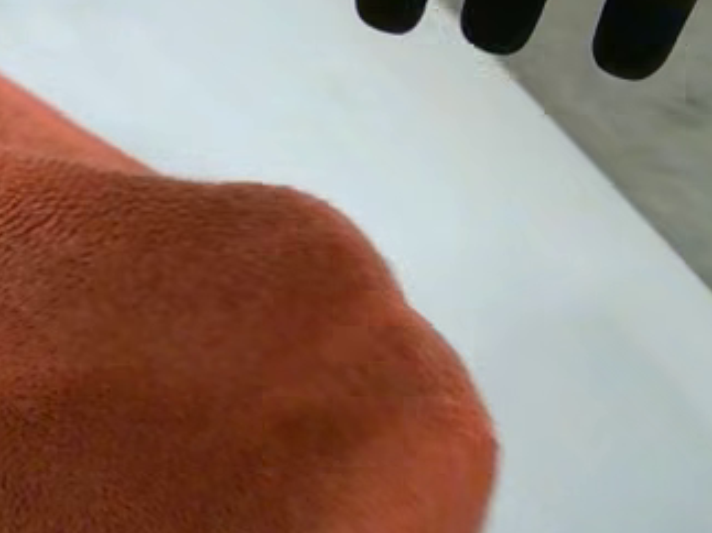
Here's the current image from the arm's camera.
Input: I want to know how far pixel column 34, row 18 is from the camera. Answer in inches. Tell me briefly.
Output: The depth at pixel column 34, row 18 is 13 inches.
Input: Where along the depth axis is pixel column 338, row 111, counting from the camera in inches? Use a full sentence.
Output: Along the camera's viewing axis, pixel column 338, row 111 is 18 inches out.
Input: At what distance from the camera does pixel column 212, row 71 appear in inches? Use a full sentence.
Output: From the lens, pixel column 212, row 71 is about 16 inches away.
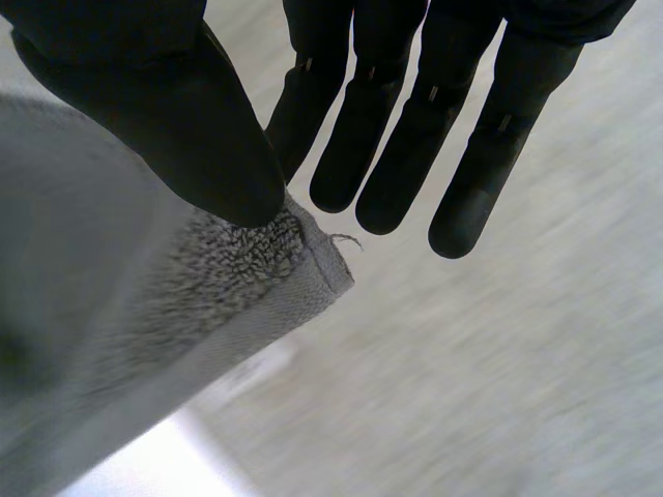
Input: I want to know how far pixel column 429, row 282 is from the camera. Answer in inches. Tell me briefly.
Output: The depth at pixel column 429, row 282 is 21 inches.
Input: Where along the depth axis is pixel column 362, row 471, counting from the camera in inches? Use a full sentence.
Output: Along the camera's viewing axis, pixel column 362, row 471 is 21 inches out.
Input: At what distance from the camera does pixel column 578, row 245 appear in inches? Use a full sentence.
Output: From the lens, pixel column 578, row 245 is about 20 inches away.
